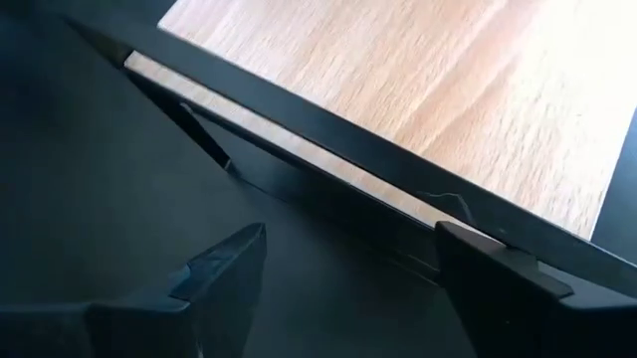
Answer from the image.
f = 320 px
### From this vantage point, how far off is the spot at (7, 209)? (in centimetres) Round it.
It's roughly 28 cm from the lens.

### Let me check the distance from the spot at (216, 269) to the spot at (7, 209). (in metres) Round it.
Close to 0.32 m.

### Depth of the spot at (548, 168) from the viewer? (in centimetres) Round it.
12 cm, roughly.

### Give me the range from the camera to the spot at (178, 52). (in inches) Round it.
Looks like 4 in.

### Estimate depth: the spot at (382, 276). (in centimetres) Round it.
The depth is 26 cm.

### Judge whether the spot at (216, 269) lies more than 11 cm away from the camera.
No.

